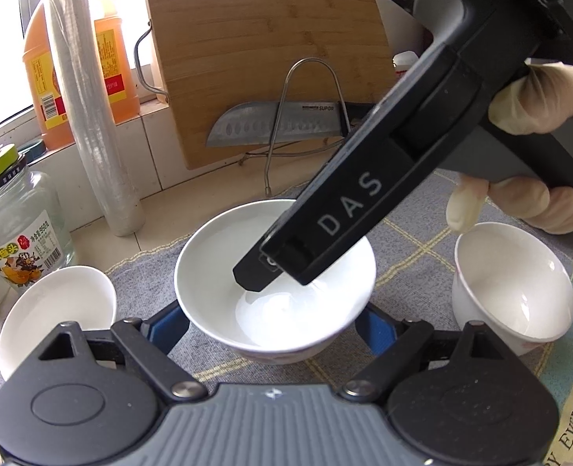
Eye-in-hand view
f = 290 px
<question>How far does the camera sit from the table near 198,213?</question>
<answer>318 mm</answer>
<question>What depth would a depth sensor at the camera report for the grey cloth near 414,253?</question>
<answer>250 mm</answer>
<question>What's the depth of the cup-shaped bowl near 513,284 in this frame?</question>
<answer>185 mm</answer>
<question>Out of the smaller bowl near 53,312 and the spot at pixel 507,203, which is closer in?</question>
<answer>the spot at pixel 507,203</answer>
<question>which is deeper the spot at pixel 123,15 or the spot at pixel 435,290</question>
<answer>the spot at pixel 123,15</answer>
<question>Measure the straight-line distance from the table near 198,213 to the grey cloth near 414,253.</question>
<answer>229 mm</answer>
